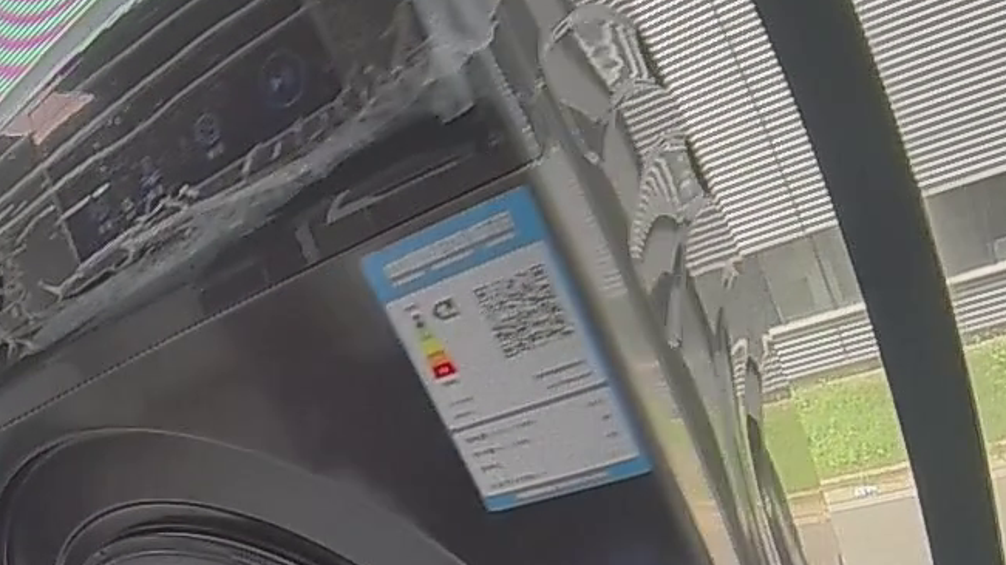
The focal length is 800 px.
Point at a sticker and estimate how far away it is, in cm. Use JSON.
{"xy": [478, 297], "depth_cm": 26.9}
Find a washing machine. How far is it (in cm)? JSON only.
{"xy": [312, 346], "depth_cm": 30.4}
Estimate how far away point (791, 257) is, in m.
0.668
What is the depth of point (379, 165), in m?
0.257
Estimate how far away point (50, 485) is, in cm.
43.1
